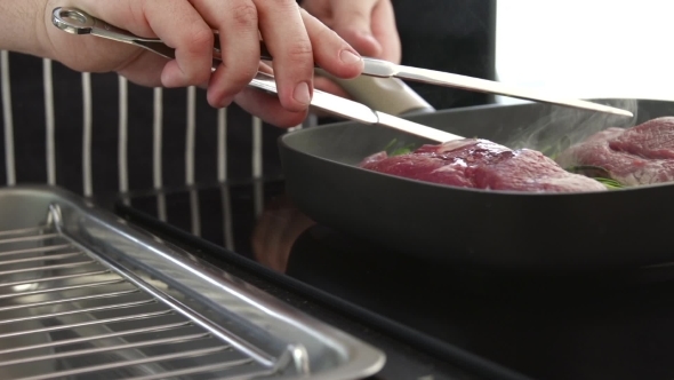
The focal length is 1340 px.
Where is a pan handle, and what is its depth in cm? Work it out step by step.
Pixel: (383, 94)
Opposite edges: (315, 72), (434, 109)
Size in the image = √((434 − 315)² + (109 − 72)²) = 125 px
Real size ≈ 8.2 cm
Depth = focal length × real size / size in the image = 1340 × 8.2 / 125 = 87.9 cm
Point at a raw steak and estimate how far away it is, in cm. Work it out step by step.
Pixel: (481, 168)
Opposite edges: (367, 157), (604, 187)
Size in the image = √((604 − 367)² + (187 − 157)²) = 239 px
Real size ≈ 11.5 cm
Depth = focal length × real size / size in the image = 1340 × 11.5 / 239 = 64.5 cm
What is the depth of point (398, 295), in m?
0.625
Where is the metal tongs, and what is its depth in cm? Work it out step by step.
Pixel: (326, 99)
Opposite edges: (51, 21), (627, 112)
Size in the image = √((627 − 51)² + (112 − 21)²) = 583 px
Real size ≈ 31.3 cm
Depth = focal length × real size / size in the image = 1340 × 31.3 / 583 = 71.9 cm
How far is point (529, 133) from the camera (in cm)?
81.8
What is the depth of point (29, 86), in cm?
103.2
